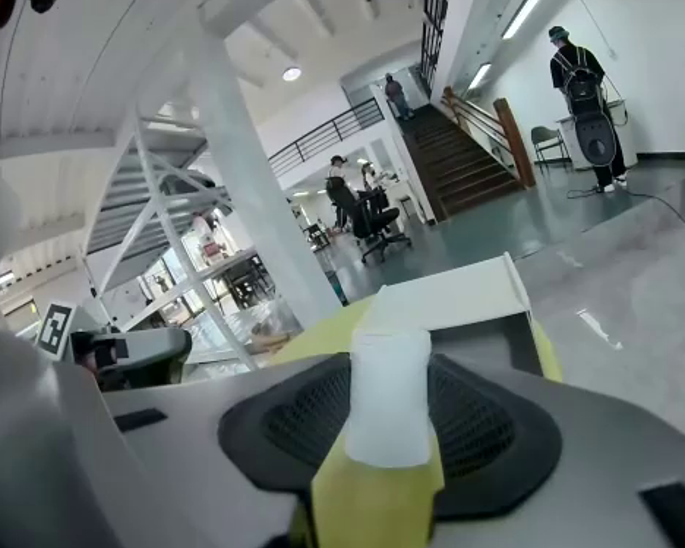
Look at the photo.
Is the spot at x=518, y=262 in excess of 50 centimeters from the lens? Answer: Yes.
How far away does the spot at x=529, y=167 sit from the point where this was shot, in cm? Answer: 200.1 centimeters or so.
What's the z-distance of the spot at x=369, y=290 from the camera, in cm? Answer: I'd say 197.1 centimeters.
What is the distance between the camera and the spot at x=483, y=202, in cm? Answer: Roughly 251.1 centimeters from the viewpoint.
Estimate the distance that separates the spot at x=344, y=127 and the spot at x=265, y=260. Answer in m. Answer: My estimate is 6.507 meters.
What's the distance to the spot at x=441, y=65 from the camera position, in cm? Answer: It's about 276.8 centimeters away.
